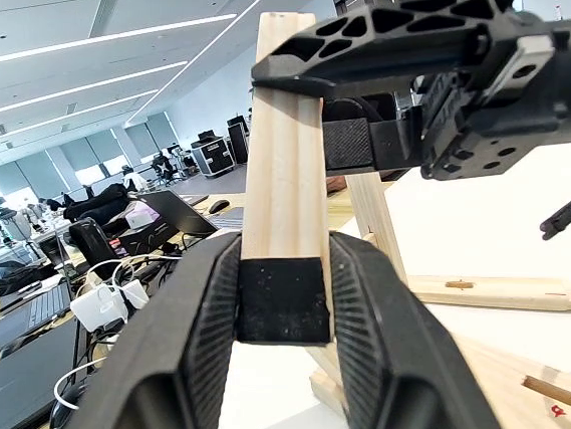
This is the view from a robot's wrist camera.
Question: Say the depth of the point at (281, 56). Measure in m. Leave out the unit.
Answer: 0.114

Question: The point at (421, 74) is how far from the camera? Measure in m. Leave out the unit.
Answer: 0.114

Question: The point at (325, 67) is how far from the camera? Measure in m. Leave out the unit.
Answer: 0.108

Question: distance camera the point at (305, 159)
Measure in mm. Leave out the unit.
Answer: 100

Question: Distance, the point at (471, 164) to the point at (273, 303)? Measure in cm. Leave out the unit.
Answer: 11.1

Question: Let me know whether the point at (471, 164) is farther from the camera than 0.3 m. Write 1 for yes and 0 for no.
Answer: 0

